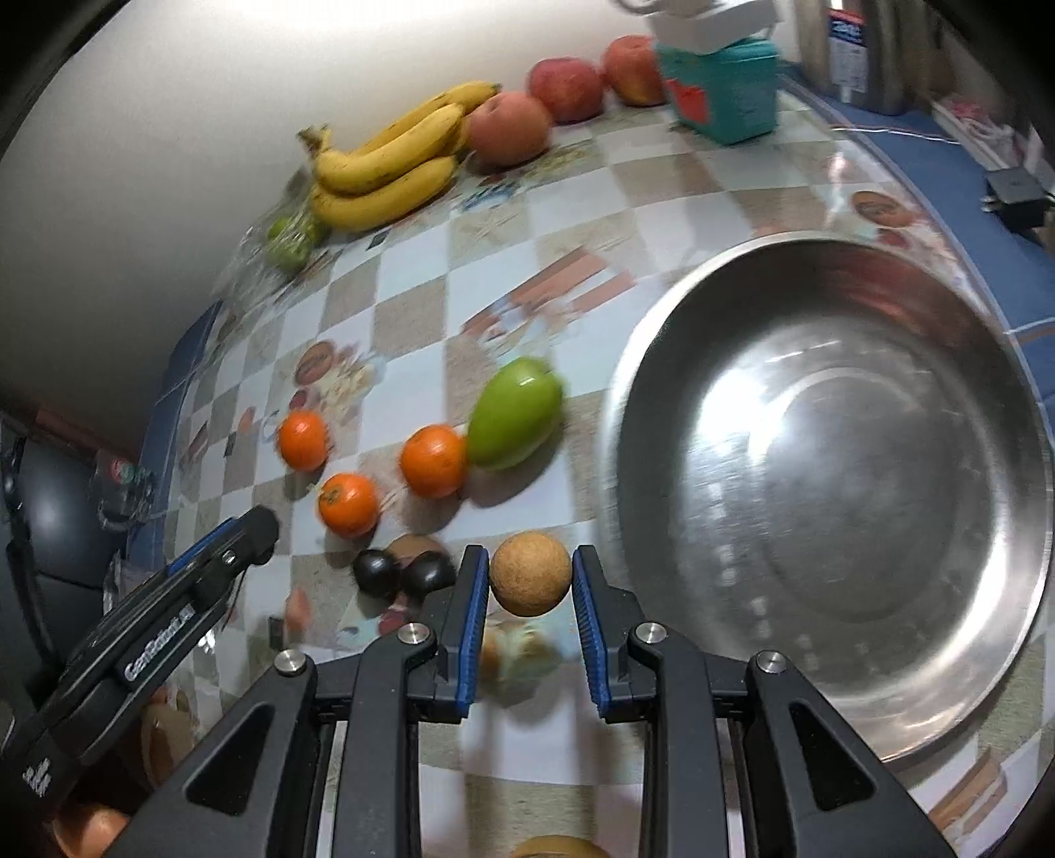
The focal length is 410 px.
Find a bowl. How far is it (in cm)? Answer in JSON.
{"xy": [858, 462], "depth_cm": 13.5}
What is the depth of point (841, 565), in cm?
12.6
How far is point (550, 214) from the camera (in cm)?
24.6
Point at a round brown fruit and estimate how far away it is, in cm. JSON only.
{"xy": [531, 575], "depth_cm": 11.3}
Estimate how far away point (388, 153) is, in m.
0.273
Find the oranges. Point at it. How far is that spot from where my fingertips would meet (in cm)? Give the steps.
Where the fingertips would meet: pixel (528, 565), depth ≈ 12.9 cm
Oranges: pixel (432, 461), depth ≈ 18.4 cm
Ahead = object depth - fingertip depth = 18.4 - 12.9 = 5.5 cm
Right of the fingertips ≈ -4.4 cm
Down from the fingertips ≈ -3.3 cm
Straight-line distance = √(ahead² + right² + down²) = √(5.5² + (-4.4)² + (-3.3)²) = 7.8 cm
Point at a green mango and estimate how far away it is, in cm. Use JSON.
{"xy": [518, 423], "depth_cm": 17.2}
